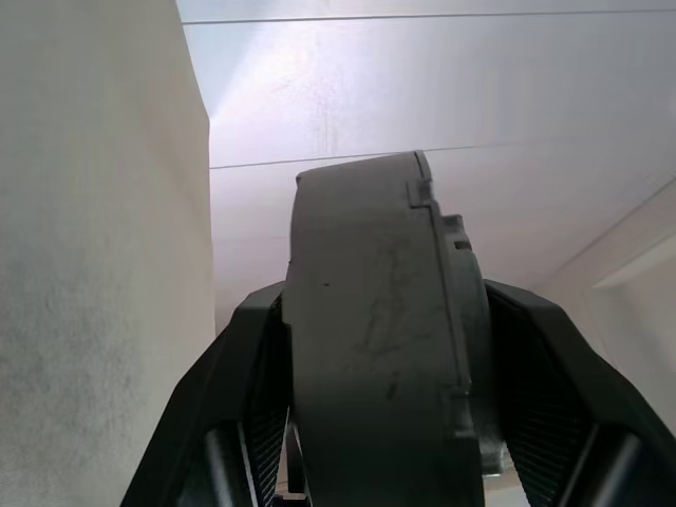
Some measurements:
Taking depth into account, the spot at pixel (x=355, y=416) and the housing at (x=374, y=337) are 0.013m apart.
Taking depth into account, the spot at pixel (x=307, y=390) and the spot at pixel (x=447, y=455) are 0.025m apart.
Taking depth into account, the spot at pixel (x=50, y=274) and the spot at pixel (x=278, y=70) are 0.705m apart.
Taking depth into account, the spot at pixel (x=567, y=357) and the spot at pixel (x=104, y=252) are 0.309m apart.
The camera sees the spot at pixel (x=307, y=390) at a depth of 0.071m.
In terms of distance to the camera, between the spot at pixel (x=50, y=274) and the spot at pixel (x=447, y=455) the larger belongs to the spot at pixel (x=50, y=274).
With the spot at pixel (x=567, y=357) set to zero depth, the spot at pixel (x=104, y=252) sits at 0.231m.
